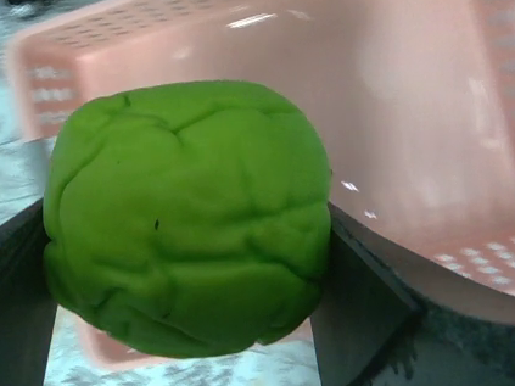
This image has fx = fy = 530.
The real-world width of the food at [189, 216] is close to 5.9 cm.
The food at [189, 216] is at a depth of 9.8 cm.
